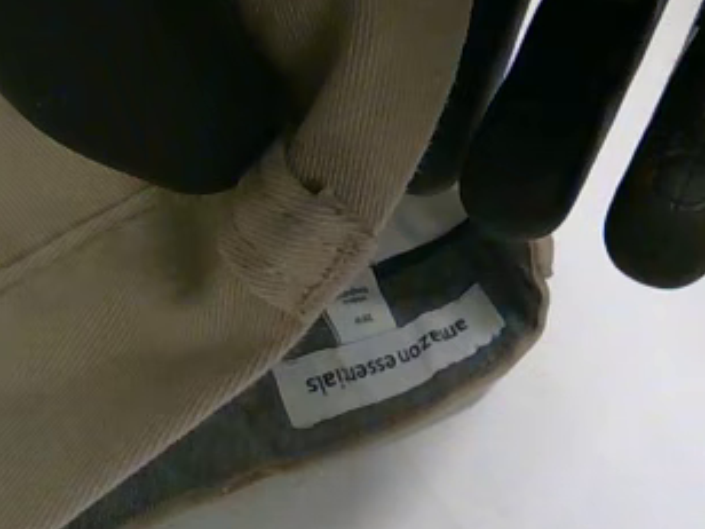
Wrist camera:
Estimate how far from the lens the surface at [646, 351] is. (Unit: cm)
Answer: 31.4 cm
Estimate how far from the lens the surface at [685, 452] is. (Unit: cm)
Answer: 29.5 cm
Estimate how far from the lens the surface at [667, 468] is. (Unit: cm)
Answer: 28.5 cm
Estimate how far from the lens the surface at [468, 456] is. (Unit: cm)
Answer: 24.3 cm
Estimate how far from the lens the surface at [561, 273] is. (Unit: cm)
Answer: 31.5 cm
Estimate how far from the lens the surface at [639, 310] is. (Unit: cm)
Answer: 32.7 cm
